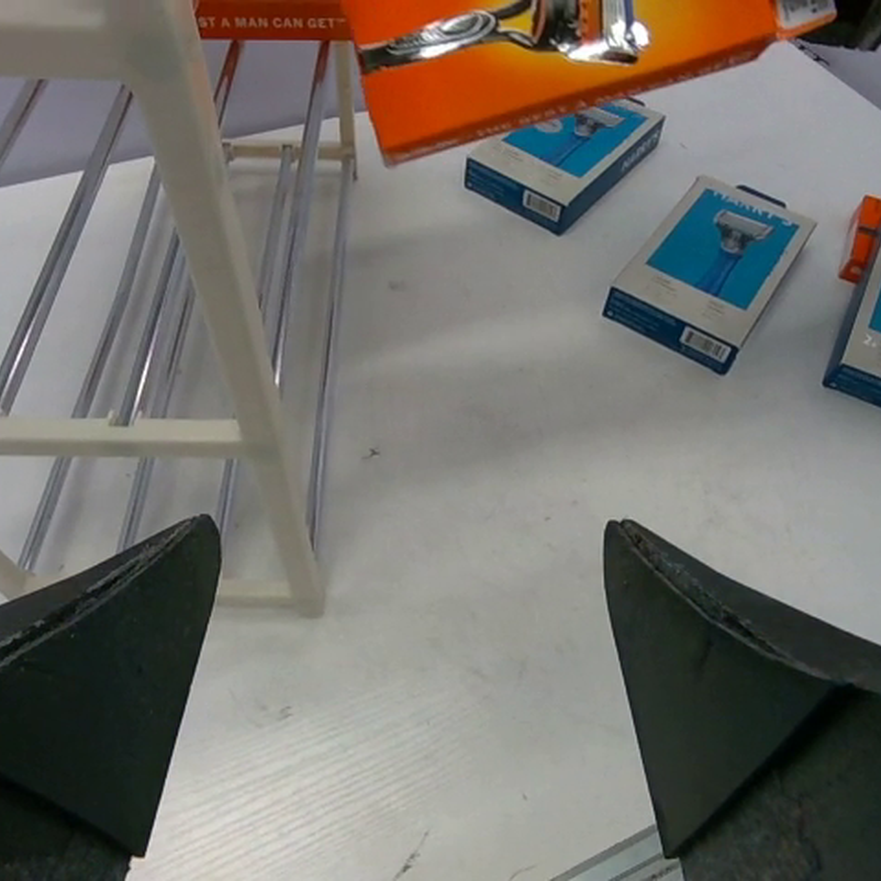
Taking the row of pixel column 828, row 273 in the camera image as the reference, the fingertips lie below it.
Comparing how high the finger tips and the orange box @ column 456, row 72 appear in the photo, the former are lower.
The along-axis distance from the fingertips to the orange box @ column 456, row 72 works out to 9.5 inches.
